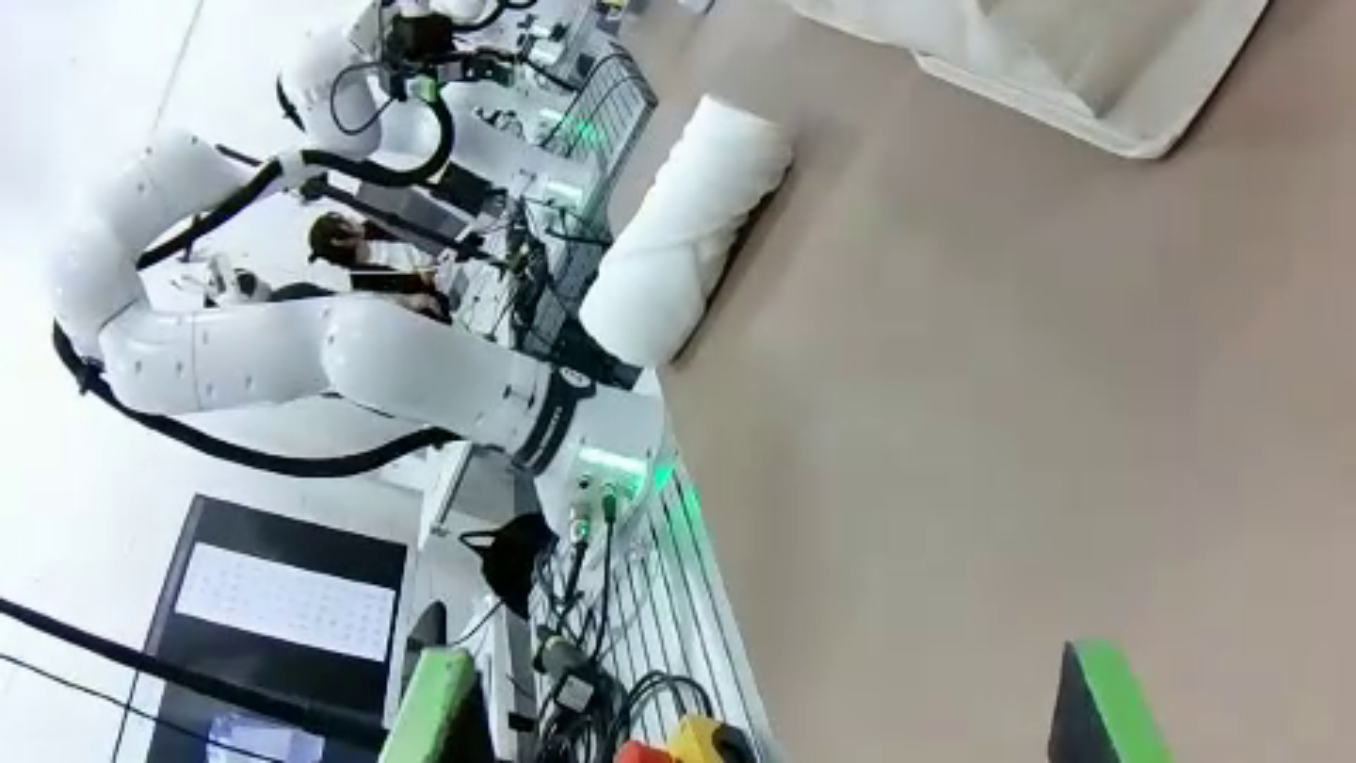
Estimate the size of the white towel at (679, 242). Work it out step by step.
Physical size ≈ 20.7 cm
Edge pixels: (614, 355), (753, 115)
Apparent size = √((753 − 614)² + (355 − 115)²) = 277 px
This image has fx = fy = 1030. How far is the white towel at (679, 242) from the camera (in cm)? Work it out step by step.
Depth = focal length × physical size / apparent size = 1030 × 20.7 / 277 = 77.0 cm
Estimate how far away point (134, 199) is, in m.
0.921
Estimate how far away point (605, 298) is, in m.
0.768
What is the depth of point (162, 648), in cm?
110.7
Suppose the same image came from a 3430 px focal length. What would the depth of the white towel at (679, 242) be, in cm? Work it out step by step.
Depth = focal length × physical size / apparent size = 3430 × 20.7 / 277 = 256.3 cm
